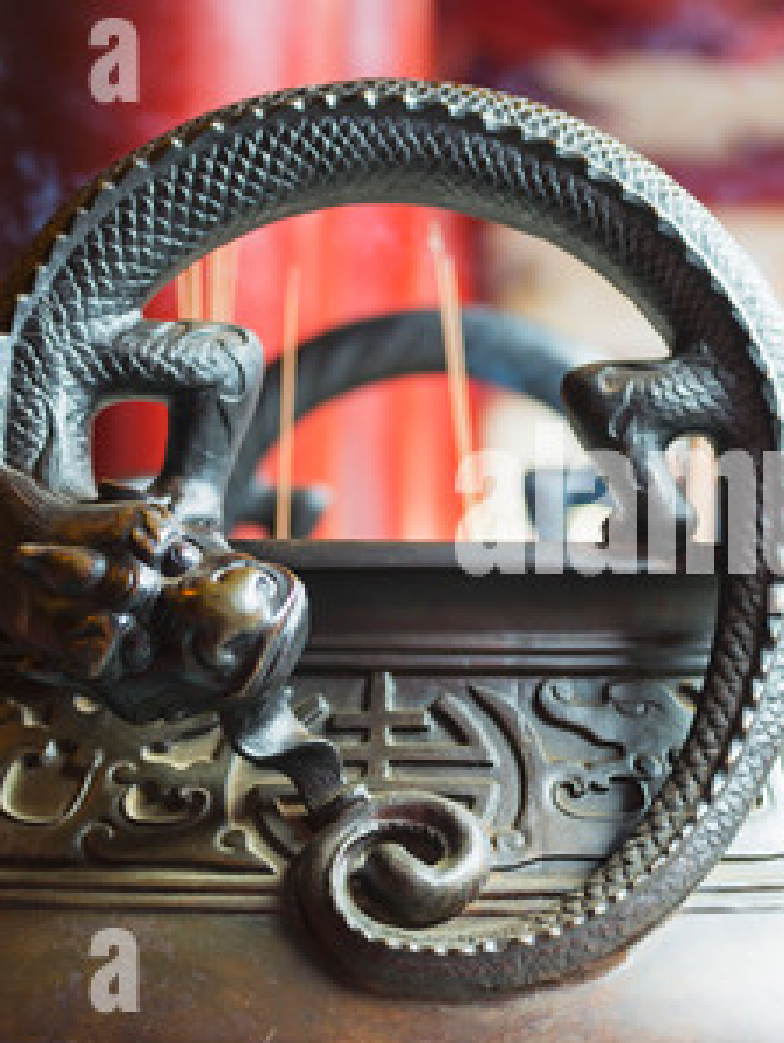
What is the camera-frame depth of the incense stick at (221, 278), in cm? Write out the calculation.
Edge pixels: (221, 247), (220, 322)
Actual span across the view: about 9.3 cm
Apparent span = sqrt((221 - 220)^2 + (322 - 247)^2) = 75 px
Focal length: about 1750 px
Depth = focal length * actual span / apparent span = 1750 * 9.3 / 75 = 217.0 cm
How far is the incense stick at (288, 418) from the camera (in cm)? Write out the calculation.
Edge pixels: (294, 263), (282, 540)
Actual span across the view: about 21.0 cm
Apparent span = sqrt((294 - 282)^2 + (540 - 263)^2) = 277 px
Depth = focal length * actual span / apparent span = 1750 * 21.0 / 277 = 132.7 cm
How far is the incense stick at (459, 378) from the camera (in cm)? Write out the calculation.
Edge pixels: (440, 223), (473, 532)
Actual span across the view: about 23.7 cm
Apparent span = sqrt((473 - 440)^2 + (532 - 223)^2) = 311 px
Depth = focal length * actual span / apparent span = 1750 * 23.7 / 311 = 133.4 cm
